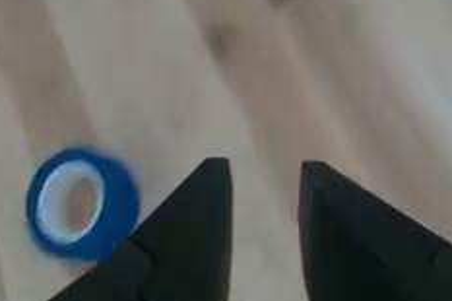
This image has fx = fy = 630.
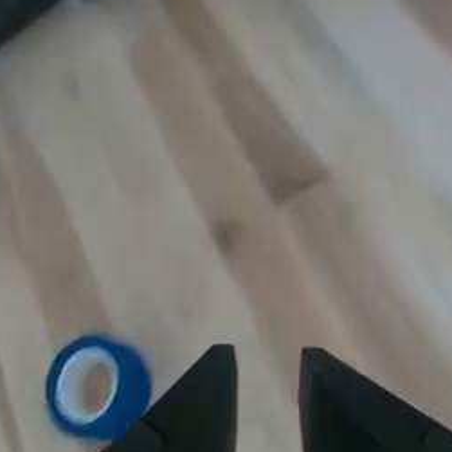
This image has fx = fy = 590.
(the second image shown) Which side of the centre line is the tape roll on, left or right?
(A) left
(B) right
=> A
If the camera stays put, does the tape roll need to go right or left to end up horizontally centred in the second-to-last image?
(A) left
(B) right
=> B
